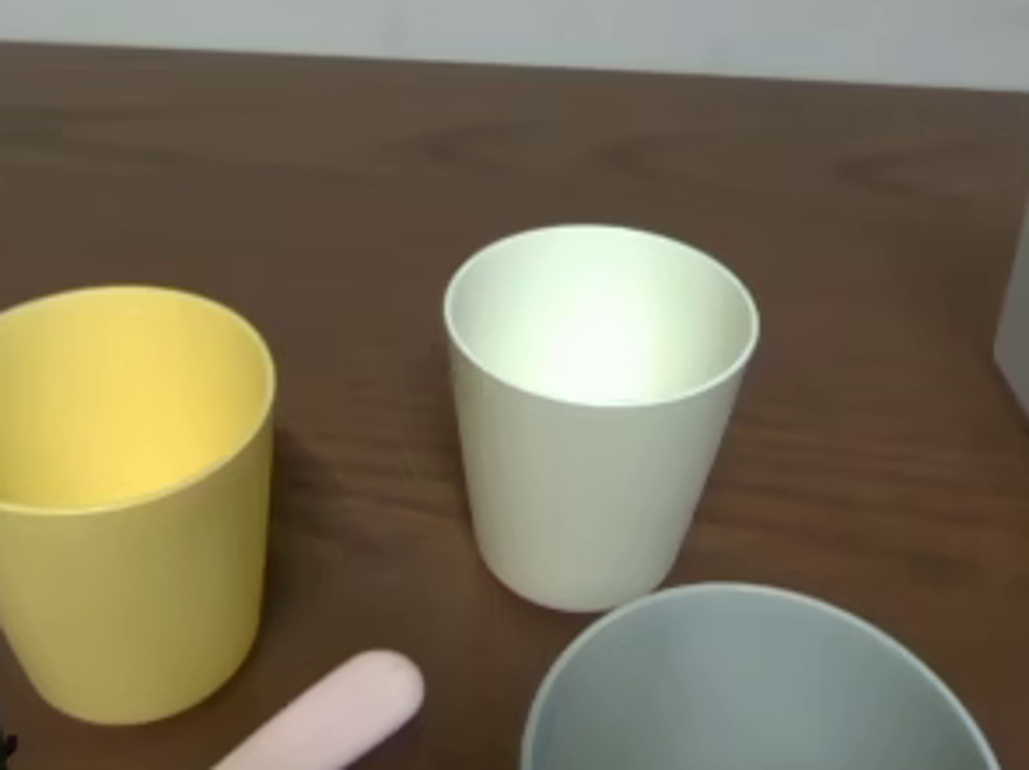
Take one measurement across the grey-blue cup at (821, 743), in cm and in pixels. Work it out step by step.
Real size ~ 7.3 cm
Endpoints: (526, 743), (985, 743)
Size in the image = 985 - 526 = 459 px
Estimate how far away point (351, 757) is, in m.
0.265
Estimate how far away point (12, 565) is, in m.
0.227
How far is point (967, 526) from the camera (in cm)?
34.2
